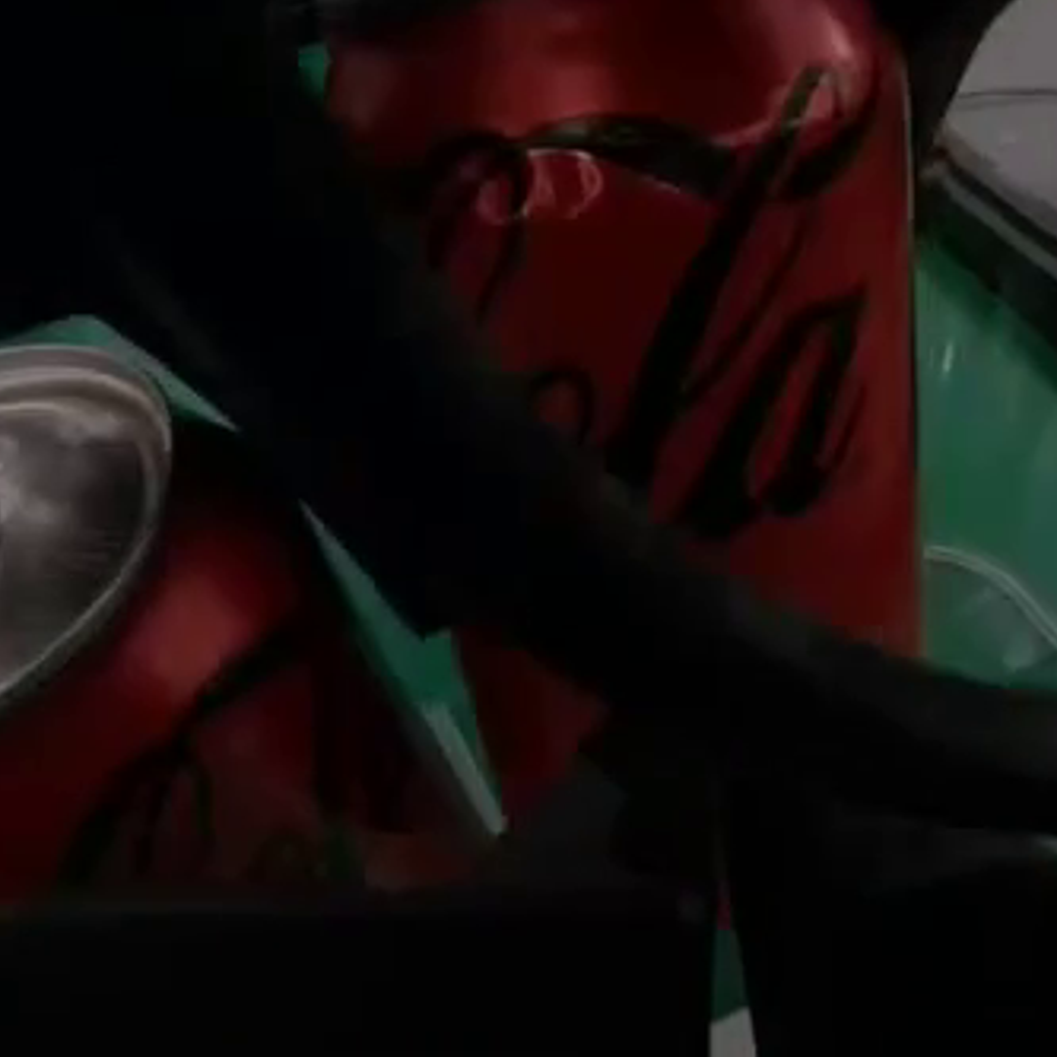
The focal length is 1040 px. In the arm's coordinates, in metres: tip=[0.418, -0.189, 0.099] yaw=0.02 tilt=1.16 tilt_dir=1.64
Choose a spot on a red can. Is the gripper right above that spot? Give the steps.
Red can: pixel (617, 90)
Spot straight below the gripper: (709, 1013)
Error right in the picture ~ -0.003 m
Error up in the picture ~ 0.017 m
Picture right, in the arm's axes = (cos(yaw), sin(yaw)) = (cos(0.02), sin(0.02)) = (1.000, 0.020)
Picture up, in the arm's axes = (-sin(yaw), cos(yaw)) = (-0.020, 1.000)
Move = error right * picture right + error up * picture up = -0.003 * (1.000, 0.020) + 0.017 * (-0.020, 1.000) = (-0.003, 0.017) m
Target = tip + move = (0.418, -0.189) + (-0.003, 0.017) = (0.415, -0.172) m
Length of the move = sqrt((-0.003)**2 + 0.017**2) = 0.017 m
Lined up (within 0.02 m)? 0.017 < 0.02, so yes
